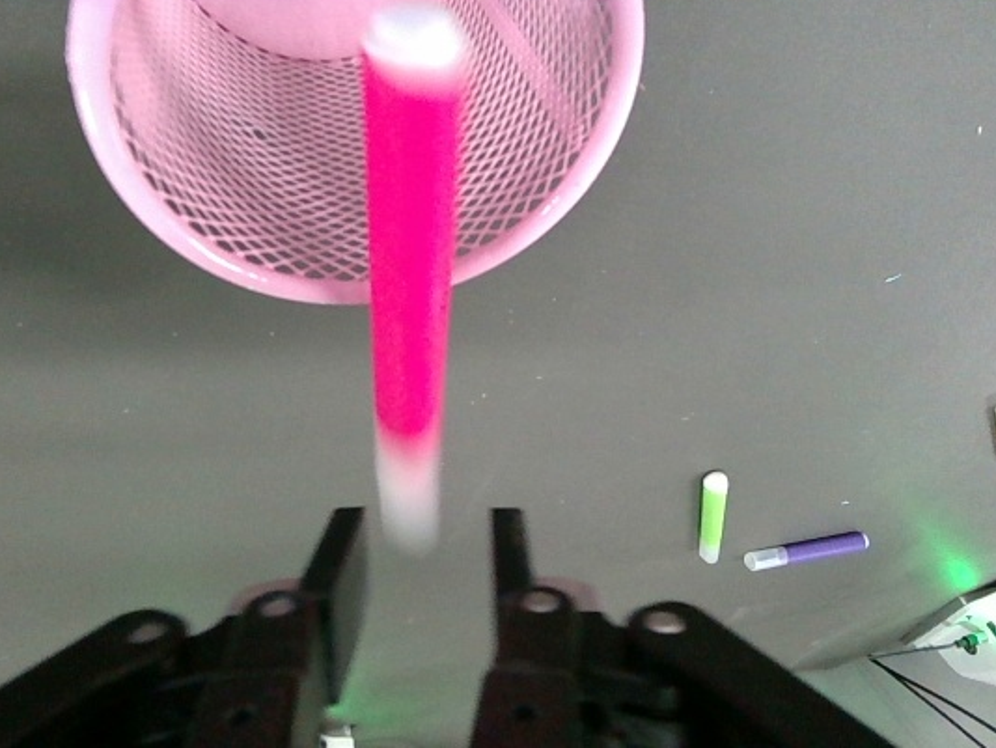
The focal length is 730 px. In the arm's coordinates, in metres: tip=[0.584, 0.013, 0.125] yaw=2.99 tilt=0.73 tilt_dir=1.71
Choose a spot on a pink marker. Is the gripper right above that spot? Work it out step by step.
Pink marker: pixel (415, 43)
Going straight down, the gripper lands at: (349, 234)
Gap right in the picture ~ 0.024 m
Gap up in the picture ~ 0.079 m
Picture right, in the arm's axes = (cos(yaw), sin(yaw)) = (cos(2.99), sin(2.99)) = (-0.989, 0.151)
Picture up, in the arm's axes = (-sin(yaw), cos(yaw)) = (-0.151, -0.989)
Move = gap right * picture right + gap up * picture up = 0.024 * (-0.989, 0.151) + 0.079 * (-0.151, -0.989) = (-0.036, -0.075) m
Target = tip + move = (0.584, 0.013) + (-0.036, -0.075) = (0.548, -0.062) m
Distance to move = sqrt((-0.036)**2 + (-0.075)**2) = 0.083 m
Lined up (within 0.02 m)? 0.083 >= 0.02, so no
